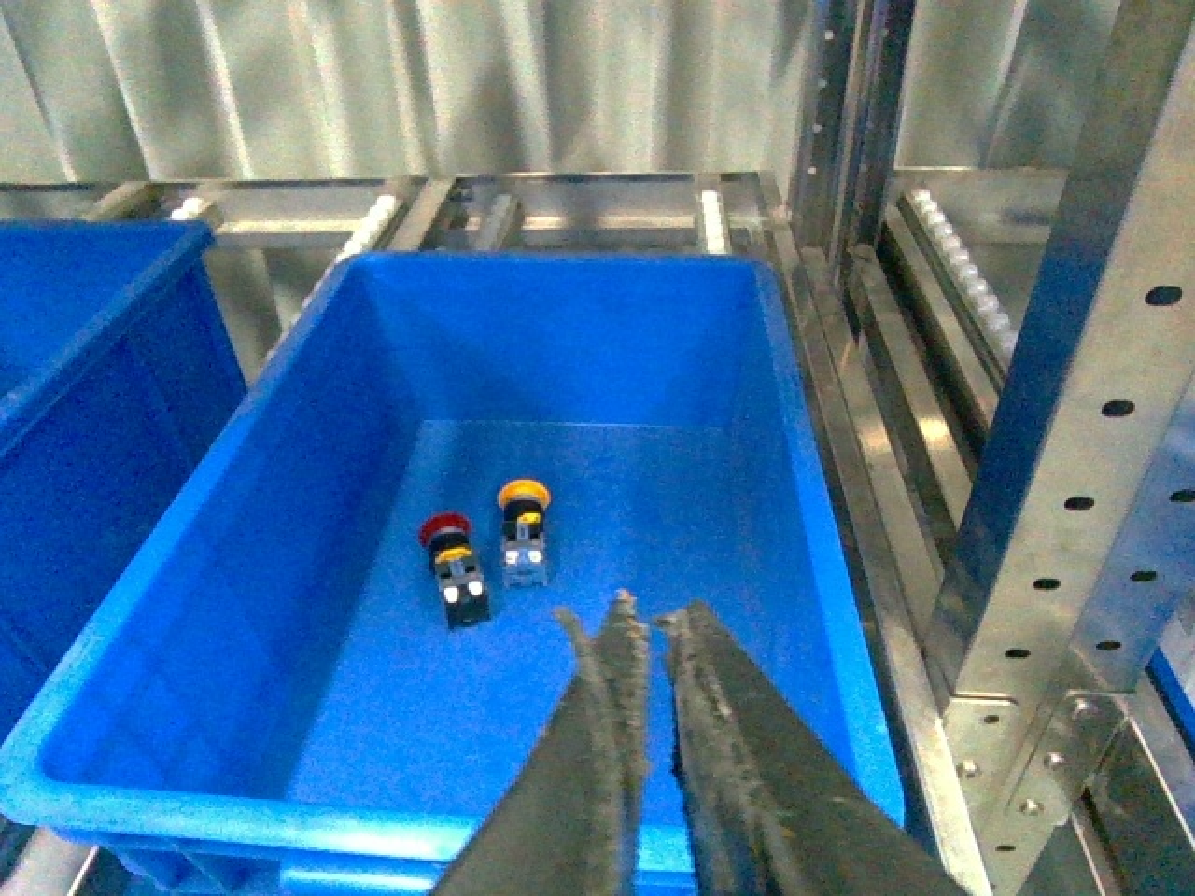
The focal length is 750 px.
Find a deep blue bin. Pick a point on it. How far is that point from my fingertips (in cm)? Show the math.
Where the fingertips would meet: at (657, 624), depth ≈ 10.0 cm
Deep blue bin: at (267, 714), depth ≈ 45.3 cm
Ahead = object depth - fingertip depth = 45.3 - 10.0 = 35.3 cm
Right of the fingertips ≈ -21.1 cm
Down from the fingertips ≈ 13.5 cm
Distance = sqrt(ahead^2 + right^2 + down^2) = sqrt(35.3^2 + (-21.1)^2 + 13.5^2) = 43.3 cm
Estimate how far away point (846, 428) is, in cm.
68.2
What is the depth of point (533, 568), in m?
0.541
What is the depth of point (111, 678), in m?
0.323
